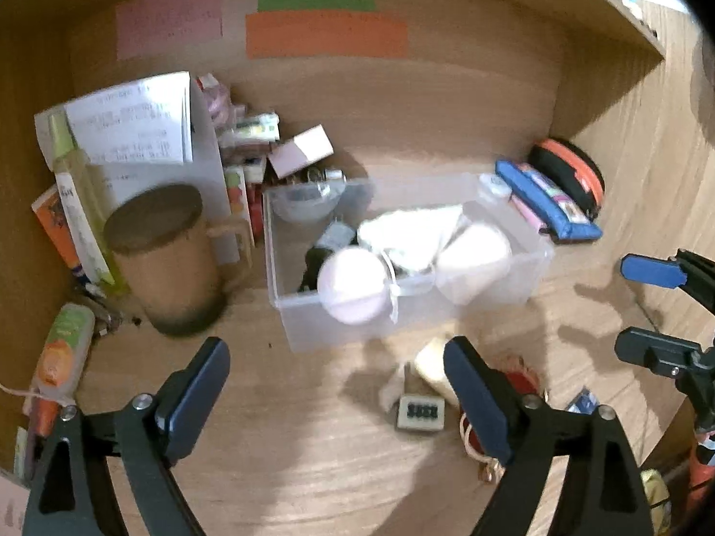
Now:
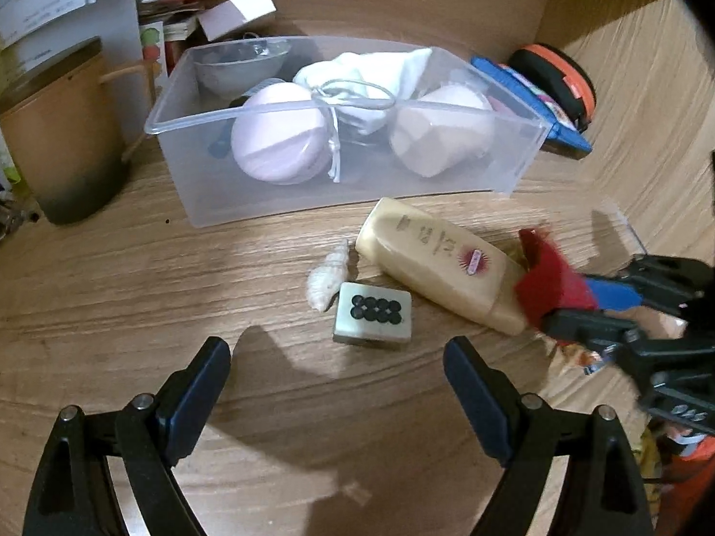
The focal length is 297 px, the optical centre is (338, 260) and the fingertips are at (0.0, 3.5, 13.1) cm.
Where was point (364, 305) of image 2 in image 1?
[415, 409]
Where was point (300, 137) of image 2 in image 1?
[370, 297]
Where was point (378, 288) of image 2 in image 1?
[423, 398]
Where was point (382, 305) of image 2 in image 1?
[426, 408]
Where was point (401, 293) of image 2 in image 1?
[438, 399]
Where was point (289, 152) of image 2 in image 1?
[363, 307]
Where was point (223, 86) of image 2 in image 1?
[295, 217]
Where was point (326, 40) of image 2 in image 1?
[376, 181]
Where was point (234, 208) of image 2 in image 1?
[323, 339]
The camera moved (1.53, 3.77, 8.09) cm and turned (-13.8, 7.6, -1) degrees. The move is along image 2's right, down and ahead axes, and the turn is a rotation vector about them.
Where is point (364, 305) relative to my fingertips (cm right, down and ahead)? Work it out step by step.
Match in image 1: (415, 409)
Lens distortion: too large to triangulate
Depth ~ 13.0 cm
Right of the camera = (x - centre x) * depth / focal length = (364 - 338) * 13.0 / 297 = 1.1 cm
Down from the camera = (y - centre y) * depth / focal length = (305 - 260) * 13.0 / 297 = 2.0 cm
Offset = (right, down, depth) - fingertips = (1.1, 2.0, 13.0) - (0.0, 3.5, 13.1) = (1.1, -1.5, -0.1) cm
Between the fingers? maybe
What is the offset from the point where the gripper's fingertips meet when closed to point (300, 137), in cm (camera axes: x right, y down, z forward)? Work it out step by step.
Match in image 1: (370, 297)
Lens distortion: too large to triangulate
Depth ~ 13.4 cm
Right of the camera ~ -1.8 cm
Down from the camera ~ -5.9 cm
Offset = (right, down, depth) - fingertips = (-1.8, -5.9, 13.4) - (0.0, 3.5, 13.1) = (-1.8, -9.4, 0.3) cm
Between the fingers? no
